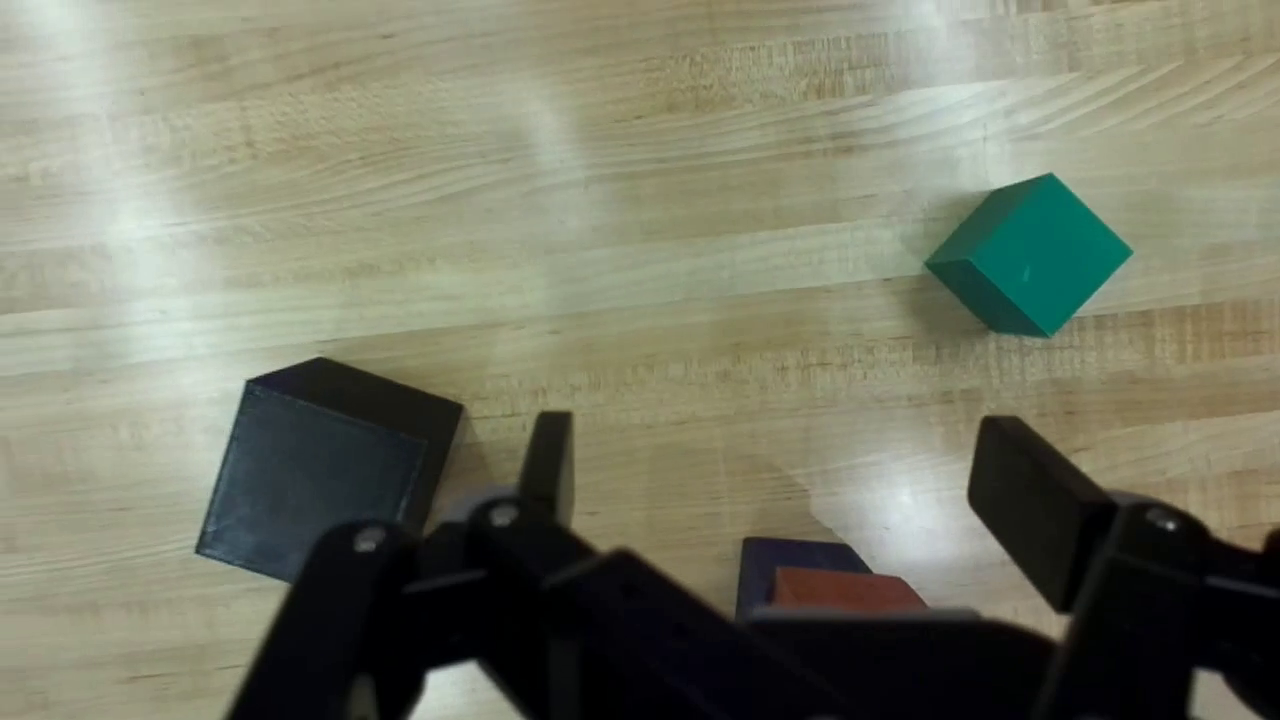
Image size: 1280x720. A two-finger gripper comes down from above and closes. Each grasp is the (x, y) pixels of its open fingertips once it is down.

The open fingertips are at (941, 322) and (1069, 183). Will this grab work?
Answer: Yes

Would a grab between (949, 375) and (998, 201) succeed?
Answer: No

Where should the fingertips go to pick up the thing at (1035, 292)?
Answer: [[935, 186], [1081, 329]]

